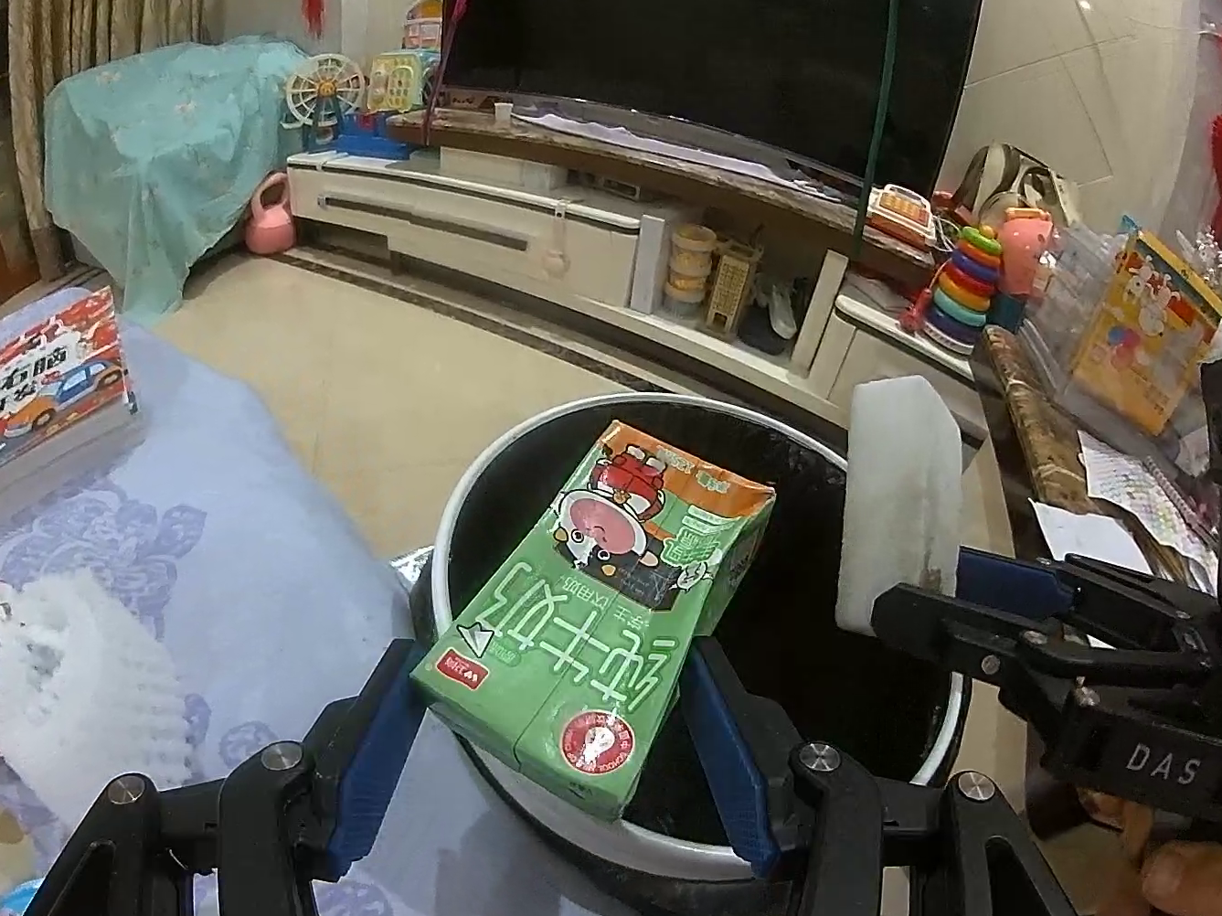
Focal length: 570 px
Operator: Width of the green drink carton located at x=557, y=670 greater than 7.9 cm?
Robot: no
Operator: Can you estimate how far the white foam block located at x=903, y=480 is from the green drink carton located at x=557, y=670, in centimeters?
Robot: 11.6 cm
Operator: distance from camera to the white foam block located at x=903, y=480, in centimeters?
Robot: 14.2 cm
